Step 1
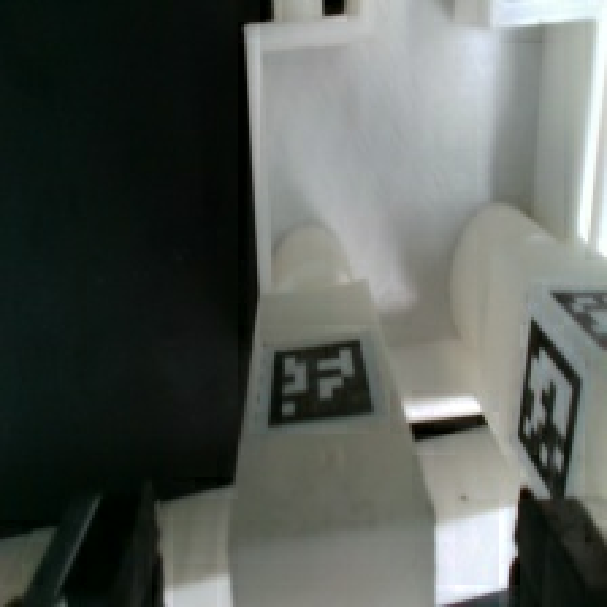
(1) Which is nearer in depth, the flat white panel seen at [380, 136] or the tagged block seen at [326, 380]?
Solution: the tagged block
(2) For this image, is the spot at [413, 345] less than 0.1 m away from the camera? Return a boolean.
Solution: false
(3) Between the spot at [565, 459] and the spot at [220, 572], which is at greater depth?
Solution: the spot at [220, 572]
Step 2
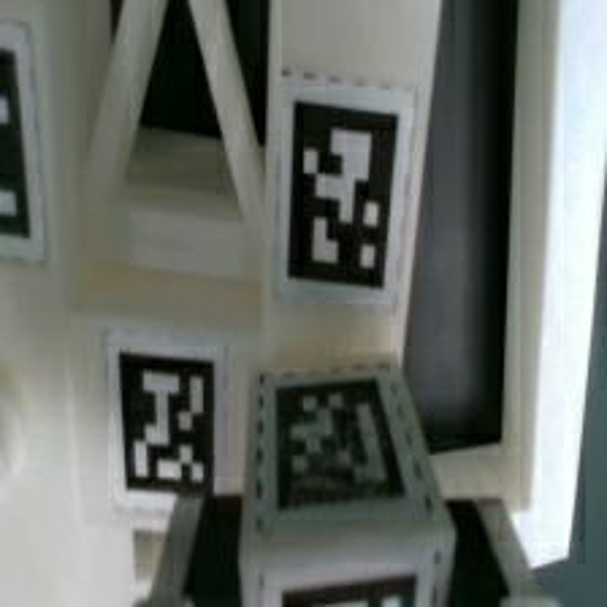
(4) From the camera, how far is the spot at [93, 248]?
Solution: roughly 0.11 m
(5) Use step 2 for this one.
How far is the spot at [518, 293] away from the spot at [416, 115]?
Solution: roughly 0.12 m
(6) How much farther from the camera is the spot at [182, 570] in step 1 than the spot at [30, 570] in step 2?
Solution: 0.03 m
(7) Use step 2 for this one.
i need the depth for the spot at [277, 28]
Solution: roughly 0.09 m
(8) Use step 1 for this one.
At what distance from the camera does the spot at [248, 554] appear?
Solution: roughly 0.07 m
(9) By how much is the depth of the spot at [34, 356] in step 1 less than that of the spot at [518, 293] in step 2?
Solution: 0.03 m
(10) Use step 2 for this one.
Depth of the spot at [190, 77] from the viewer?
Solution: roughly 0.17 m
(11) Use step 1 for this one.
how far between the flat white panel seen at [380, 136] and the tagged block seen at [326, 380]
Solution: roughly 0.07 m
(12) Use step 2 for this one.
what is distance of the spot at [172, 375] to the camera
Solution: roughly 0.10 m
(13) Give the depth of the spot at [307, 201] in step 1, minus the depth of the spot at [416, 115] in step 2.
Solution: 0.06 m
